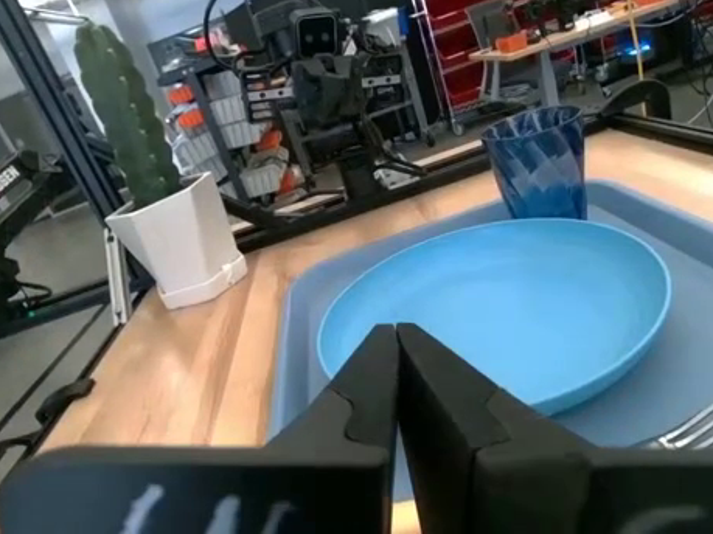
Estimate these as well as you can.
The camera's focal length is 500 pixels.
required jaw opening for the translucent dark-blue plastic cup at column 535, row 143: 75 millimetres
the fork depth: 251 millimetres
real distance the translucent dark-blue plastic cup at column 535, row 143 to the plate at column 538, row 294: 128 millimetres
